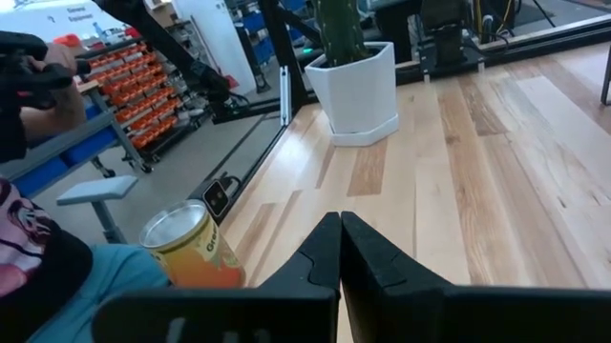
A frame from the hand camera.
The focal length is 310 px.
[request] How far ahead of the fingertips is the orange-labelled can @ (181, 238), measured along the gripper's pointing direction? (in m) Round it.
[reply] 0.14 m
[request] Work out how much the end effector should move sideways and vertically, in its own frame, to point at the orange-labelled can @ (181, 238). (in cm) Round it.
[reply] 13 cm to the left / 10 cm down
